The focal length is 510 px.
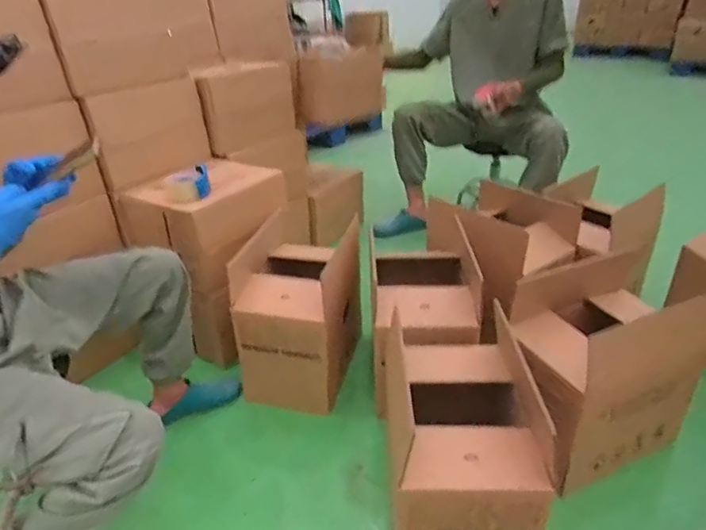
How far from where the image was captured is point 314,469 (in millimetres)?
1234

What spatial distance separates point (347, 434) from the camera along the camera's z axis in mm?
1306

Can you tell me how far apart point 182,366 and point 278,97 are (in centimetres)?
103.0

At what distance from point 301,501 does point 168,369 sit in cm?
44.5

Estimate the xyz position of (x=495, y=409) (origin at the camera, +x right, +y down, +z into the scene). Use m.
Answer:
(0.285, 0.288, 1.028)

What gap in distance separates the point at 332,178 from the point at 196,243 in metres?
0.80

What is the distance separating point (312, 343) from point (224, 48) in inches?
53.27

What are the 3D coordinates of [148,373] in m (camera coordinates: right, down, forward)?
(-0.516, 0.274, 1.297)

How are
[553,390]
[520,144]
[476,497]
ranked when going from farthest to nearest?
[520,144] > [553,390] > [476,497]

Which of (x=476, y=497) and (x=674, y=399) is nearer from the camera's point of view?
(x=476, y=497)

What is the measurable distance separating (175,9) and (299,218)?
2.985 ft

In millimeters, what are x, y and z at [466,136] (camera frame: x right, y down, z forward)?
(464, -530, 2109)

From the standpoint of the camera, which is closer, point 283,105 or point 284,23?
point 283,105

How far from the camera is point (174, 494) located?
43.03 inches

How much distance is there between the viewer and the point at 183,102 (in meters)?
1.65

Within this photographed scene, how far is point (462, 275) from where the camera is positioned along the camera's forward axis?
132.6 centimetres

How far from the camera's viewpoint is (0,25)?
1.23 metres

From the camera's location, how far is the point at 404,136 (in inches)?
81.58

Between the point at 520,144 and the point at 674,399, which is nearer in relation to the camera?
the point at 674,399

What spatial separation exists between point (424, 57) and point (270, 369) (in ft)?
5.52

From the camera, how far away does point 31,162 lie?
34.89 inches

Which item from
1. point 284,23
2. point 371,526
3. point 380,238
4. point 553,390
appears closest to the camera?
point 553,390

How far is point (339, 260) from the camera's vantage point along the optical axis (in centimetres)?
125.7
